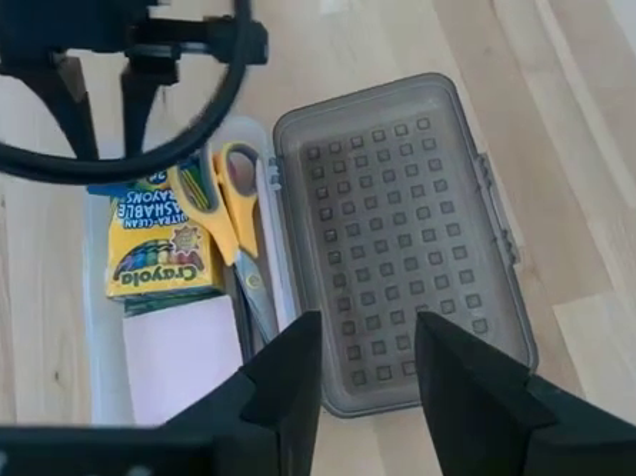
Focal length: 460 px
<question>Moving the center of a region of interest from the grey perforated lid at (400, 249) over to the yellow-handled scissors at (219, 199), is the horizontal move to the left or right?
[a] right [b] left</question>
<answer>b</answer>
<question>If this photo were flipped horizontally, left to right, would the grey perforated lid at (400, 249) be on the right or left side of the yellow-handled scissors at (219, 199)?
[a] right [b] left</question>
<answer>b</answer>
